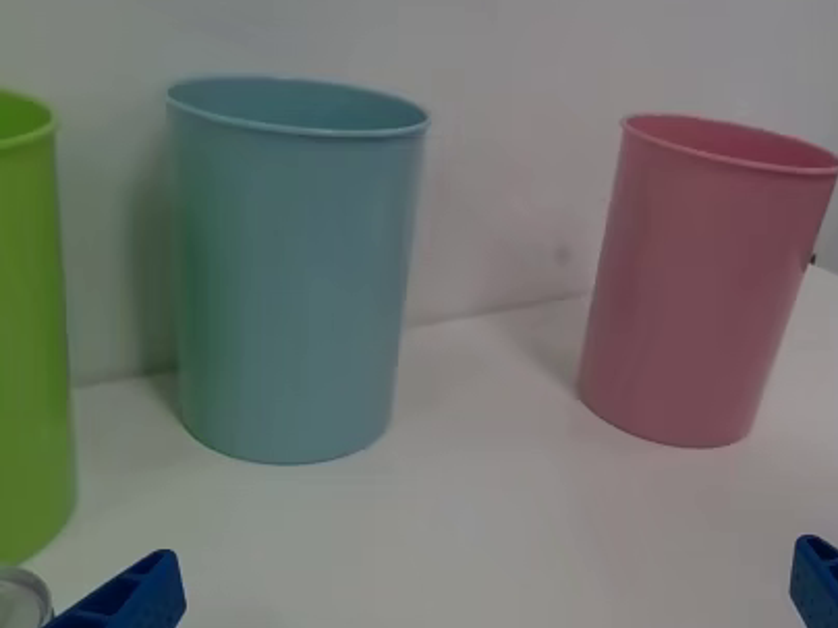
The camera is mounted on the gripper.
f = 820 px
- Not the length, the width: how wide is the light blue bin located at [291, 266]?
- about 14.6 cm
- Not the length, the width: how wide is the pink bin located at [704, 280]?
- about 15.0 cm
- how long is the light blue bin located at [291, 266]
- about 27.1 cm
